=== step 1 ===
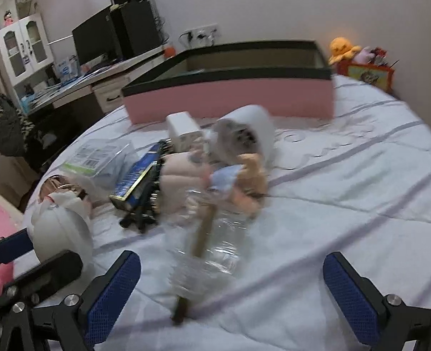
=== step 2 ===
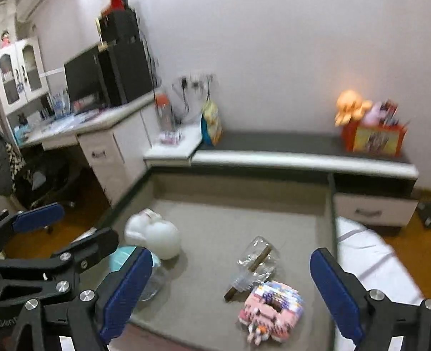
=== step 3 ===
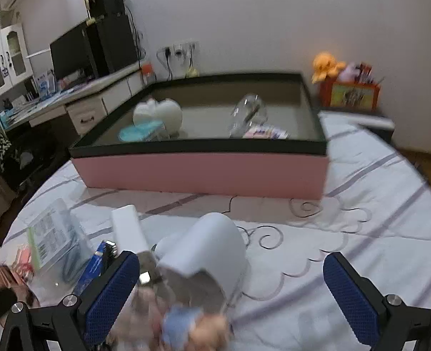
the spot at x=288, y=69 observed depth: 44.8 in
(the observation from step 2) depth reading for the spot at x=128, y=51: 40.1 in
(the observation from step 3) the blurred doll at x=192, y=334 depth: 3.6 in
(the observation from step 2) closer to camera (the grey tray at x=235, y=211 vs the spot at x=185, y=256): the spot at x=185, y=256
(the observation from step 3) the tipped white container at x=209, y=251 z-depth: 4.3 in
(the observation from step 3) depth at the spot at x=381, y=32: 31.1 in
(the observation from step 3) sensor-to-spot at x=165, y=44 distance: 47.1 in
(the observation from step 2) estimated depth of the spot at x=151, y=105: 48.1 in
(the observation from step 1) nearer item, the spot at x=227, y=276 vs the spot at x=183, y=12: the spot at x=227, y=276
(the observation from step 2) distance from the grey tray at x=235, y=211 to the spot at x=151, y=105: 43.6 in
